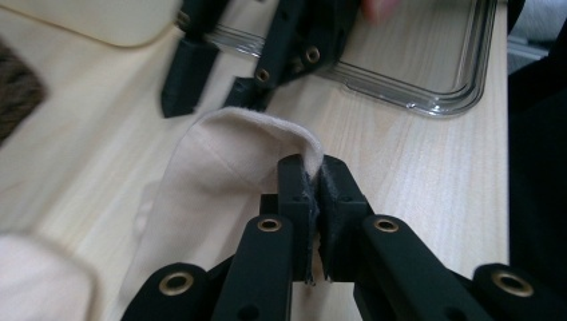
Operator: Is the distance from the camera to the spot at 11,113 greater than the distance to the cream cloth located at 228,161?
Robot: Yes
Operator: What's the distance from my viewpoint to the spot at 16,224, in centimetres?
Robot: 13.8
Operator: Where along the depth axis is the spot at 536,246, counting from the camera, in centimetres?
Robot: 14.2
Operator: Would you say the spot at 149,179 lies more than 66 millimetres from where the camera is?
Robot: Yes
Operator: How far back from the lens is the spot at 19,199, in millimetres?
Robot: 143
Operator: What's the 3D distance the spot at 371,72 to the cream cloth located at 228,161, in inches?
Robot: 5.0
